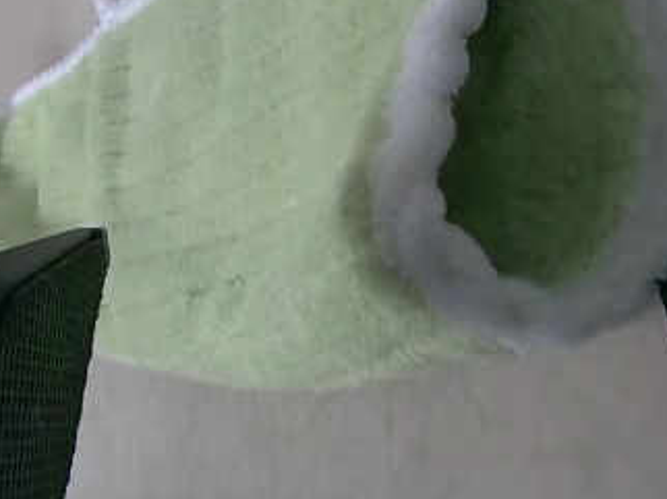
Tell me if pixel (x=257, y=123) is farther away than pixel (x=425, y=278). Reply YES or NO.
YES
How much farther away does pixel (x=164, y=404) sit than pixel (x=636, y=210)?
From the camera, pixel (x=164, y=404) is more distant than pixel (x=636, y=210) by 152 millimetres.
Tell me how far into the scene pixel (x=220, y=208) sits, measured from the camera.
Pixel (x=220, y=208) lies at roughly 178 millimetres from the camera.
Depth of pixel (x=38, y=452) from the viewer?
Seen from the camera, pixel (x=38, y=452) lies at a depth of 76 millimetres.
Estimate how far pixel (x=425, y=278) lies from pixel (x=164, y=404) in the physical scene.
The distance separating pixel (x=164, y=404) and pixel (x=425, y=278) is roughly 173 millimetres.
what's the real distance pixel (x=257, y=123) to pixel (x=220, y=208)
The segment joining pixel (x=257, y=123) and pixel (x=220, y=208) has a length of 21 millimetres.
